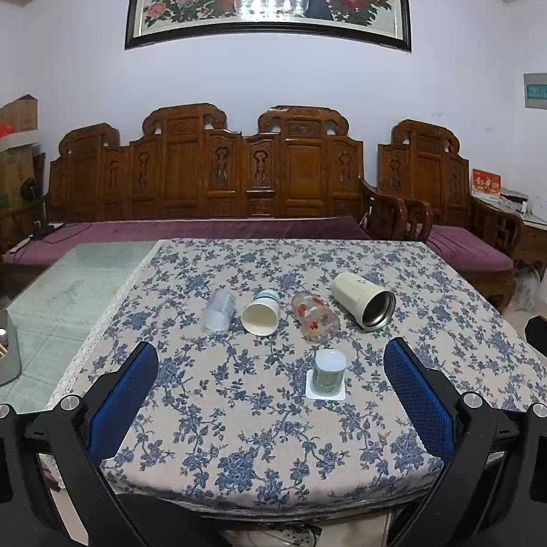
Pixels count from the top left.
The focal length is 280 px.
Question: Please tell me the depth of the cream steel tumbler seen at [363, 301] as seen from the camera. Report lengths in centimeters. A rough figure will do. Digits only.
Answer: 51

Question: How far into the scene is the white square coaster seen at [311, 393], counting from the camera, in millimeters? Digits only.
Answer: 402

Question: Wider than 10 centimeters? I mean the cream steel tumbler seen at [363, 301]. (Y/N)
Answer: N

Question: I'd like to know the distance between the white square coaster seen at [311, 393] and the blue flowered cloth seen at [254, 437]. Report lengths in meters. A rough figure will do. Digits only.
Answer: 0.12

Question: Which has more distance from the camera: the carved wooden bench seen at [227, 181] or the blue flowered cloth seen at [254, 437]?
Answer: carved wooden bench

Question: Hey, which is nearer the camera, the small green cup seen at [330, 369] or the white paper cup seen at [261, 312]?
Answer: small green cup

